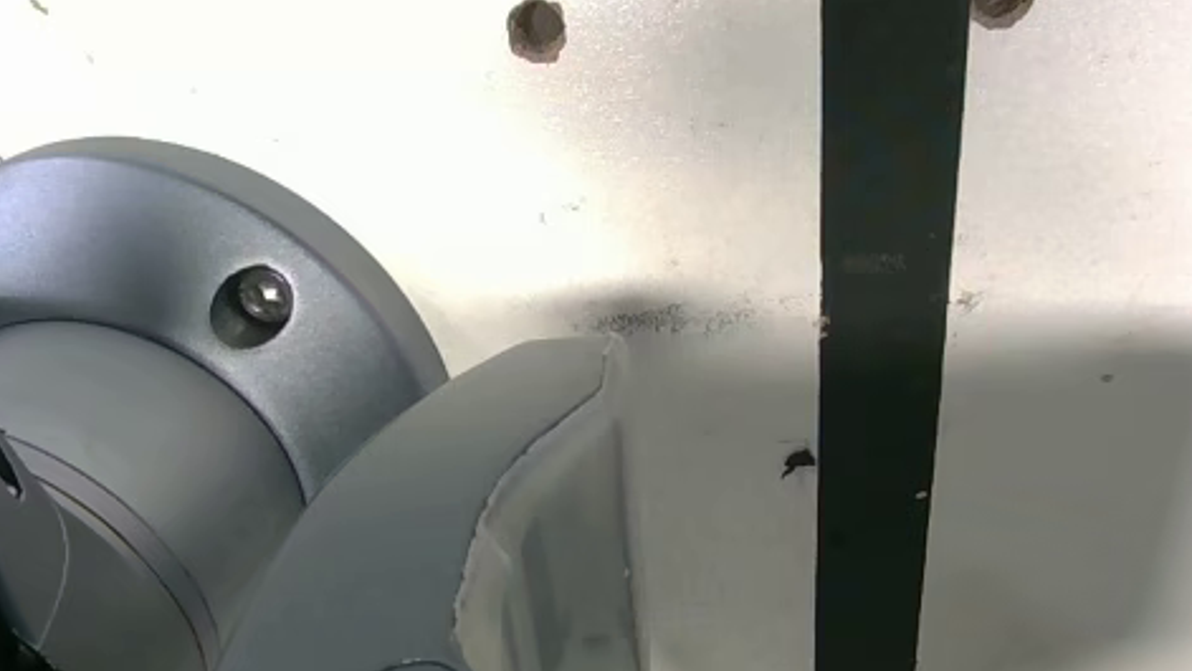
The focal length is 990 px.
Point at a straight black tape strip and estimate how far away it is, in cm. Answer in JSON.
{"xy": [897, 307], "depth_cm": 15.9}
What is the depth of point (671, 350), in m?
0.168
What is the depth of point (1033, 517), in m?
0.176
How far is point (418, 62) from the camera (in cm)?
14.8
